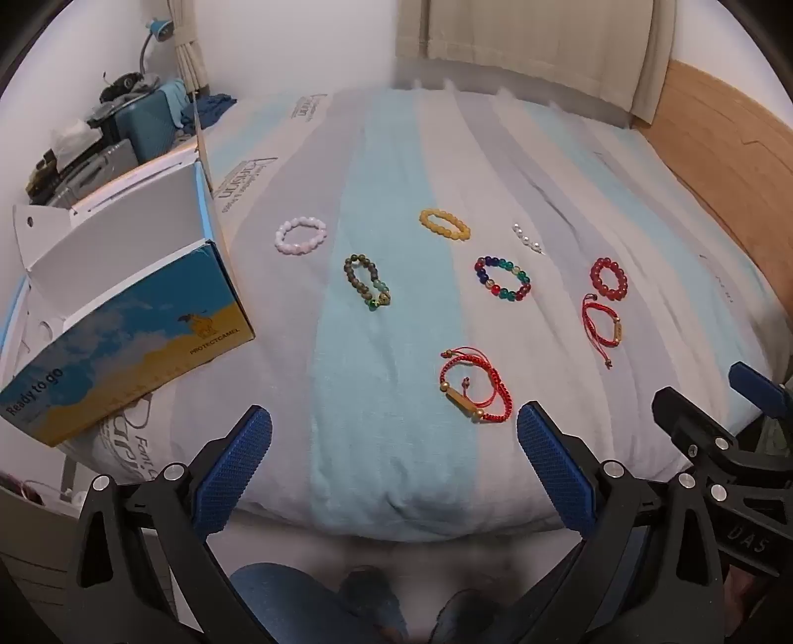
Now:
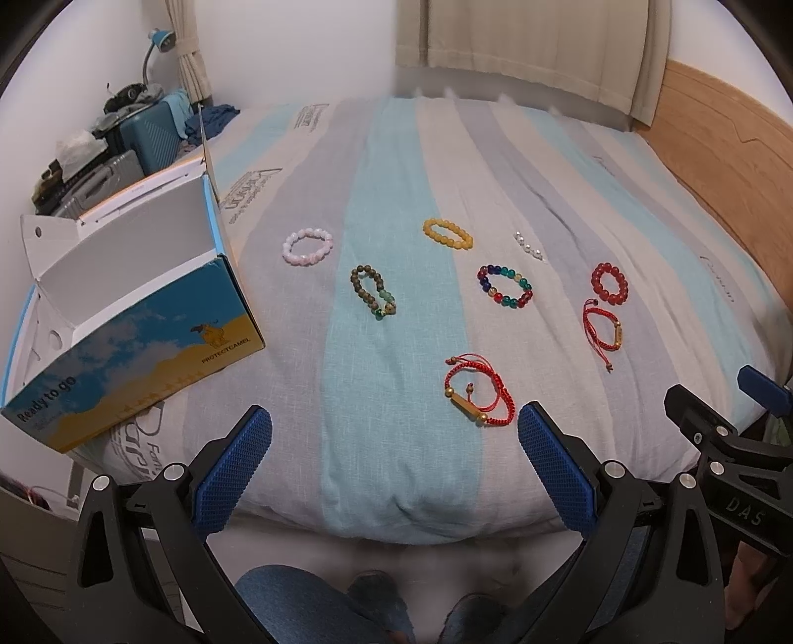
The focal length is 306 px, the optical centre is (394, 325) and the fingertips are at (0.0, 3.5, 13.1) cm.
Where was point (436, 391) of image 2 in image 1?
[431, 385]
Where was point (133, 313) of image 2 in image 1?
[118, 302]
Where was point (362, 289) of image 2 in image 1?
[356, 278]
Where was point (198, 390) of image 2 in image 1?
[186, 382]
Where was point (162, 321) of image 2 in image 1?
[148, 310]
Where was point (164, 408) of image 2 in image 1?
[152, 401]
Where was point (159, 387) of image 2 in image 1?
[147, 378]
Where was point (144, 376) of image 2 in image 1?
[132, 368]
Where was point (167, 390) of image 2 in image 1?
[155, 382]
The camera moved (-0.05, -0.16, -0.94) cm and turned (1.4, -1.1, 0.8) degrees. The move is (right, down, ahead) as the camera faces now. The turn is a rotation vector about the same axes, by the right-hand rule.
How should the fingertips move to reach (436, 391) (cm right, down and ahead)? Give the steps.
In image 1: (431, 385)
Lens distortion: small
With the camera's turn undone = (431, 385) rotated by (-1.4, 1.1, -0.8) degrees = (438, 392)
Disparity in x = 438 - 436 = 2 px, too small to triangulate
Depth ~ 26.0 cm
Right of the camera ~ 3.7 cm
Down from the camera ~ 5.7 cm
Offset = (right, down, depth) - fingertips = (3.7, 5.7, 26.0) - (0.0, 3.5, 13.1) = (3.7, 2.2, 12.9) cm
Is that point where the fingertips would close? no
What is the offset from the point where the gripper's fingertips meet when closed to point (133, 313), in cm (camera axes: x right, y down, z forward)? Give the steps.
In image 1: (118, 302)
Lens distortion: too large to triangulate
Depth ~ 16.7 cm
Right of the camera ~ -19.7 cm
Down from the camera ~ -0.9 cm
Offset = (right, down, depth) - fingertips = (-19.7, -0.9, 16.7) - (0.0, 3.5, 13.1) = (-19.7, -4.4, 3.6) cm
Is that point where the fingertips would close? no
